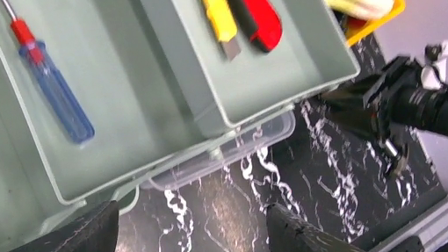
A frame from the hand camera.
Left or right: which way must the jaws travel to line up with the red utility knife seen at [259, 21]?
Right
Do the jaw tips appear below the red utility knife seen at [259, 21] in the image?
Yes
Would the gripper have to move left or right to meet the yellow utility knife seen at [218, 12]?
Right
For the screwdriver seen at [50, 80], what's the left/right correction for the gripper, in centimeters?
Left 12.6 centimeters
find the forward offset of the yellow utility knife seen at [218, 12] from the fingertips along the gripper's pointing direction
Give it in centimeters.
22.2 centimeters
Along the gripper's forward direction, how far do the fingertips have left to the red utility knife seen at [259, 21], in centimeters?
22.4 centimeters
